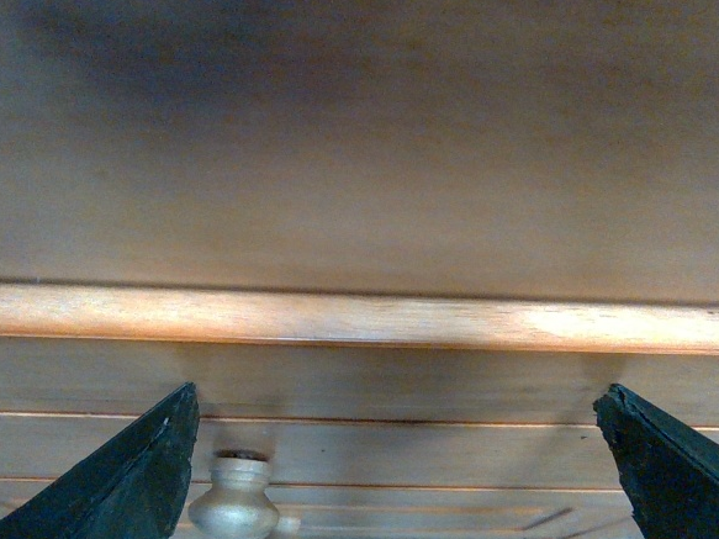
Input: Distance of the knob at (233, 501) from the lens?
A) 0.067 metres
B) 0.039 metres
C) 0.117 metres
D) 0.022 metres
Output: C)
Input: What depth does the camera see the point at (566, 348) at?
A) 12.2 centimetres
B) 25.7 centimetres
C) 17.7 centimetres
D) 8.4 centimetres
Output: D)
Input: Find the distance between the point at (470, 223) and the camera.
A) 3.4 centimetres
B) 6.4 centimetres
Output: B)
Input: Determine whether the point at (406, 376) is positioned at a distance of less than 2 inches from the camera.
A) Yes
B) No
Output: B)
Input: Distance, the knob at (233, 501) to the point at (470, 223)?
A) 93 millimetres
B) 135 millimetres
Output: A)
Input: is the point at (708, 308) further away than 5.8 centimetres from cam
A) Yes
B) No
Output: A)
